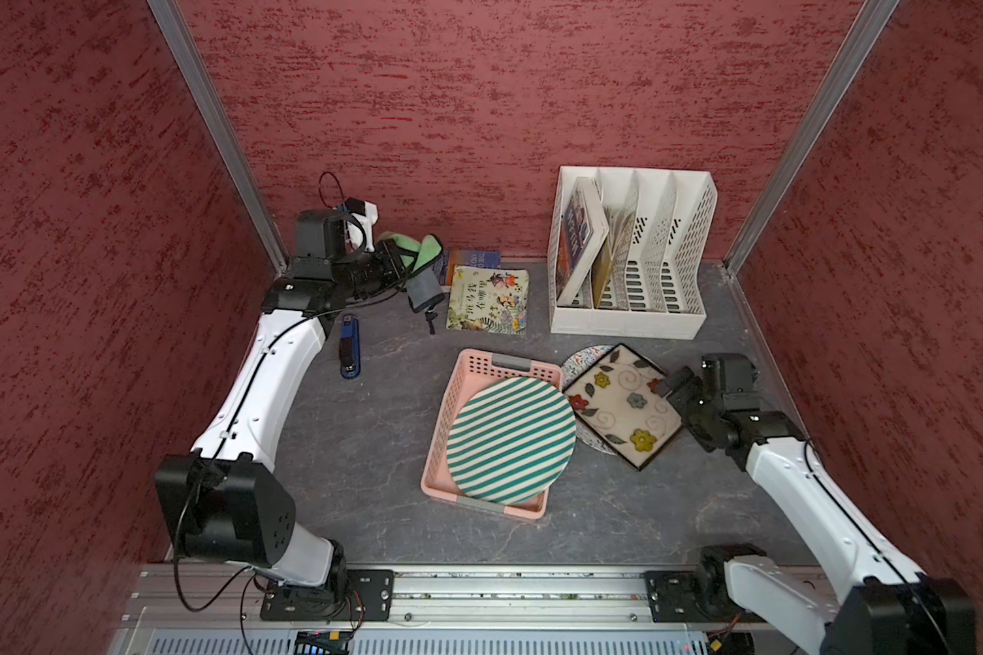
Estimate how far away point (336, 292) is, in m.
0.590
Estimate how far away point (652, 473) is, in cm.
88.8
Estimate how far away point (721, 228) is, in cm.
118.8
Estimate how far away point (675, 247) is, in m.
1.200
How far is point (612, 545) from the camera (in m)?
0.805
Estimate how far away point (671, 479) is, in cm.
88.1
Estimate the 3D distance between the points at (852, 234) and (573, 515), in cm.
72.7
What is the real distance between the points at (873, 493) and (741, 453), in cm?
44.8
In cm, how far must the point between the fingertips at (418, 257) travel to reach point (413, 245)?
2.2
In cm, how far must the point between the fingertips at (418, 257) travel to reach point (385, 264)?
10.2
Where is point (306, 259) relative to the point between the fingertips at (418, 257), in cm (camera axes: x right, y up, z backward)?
-11.4, -2.1, 19.1
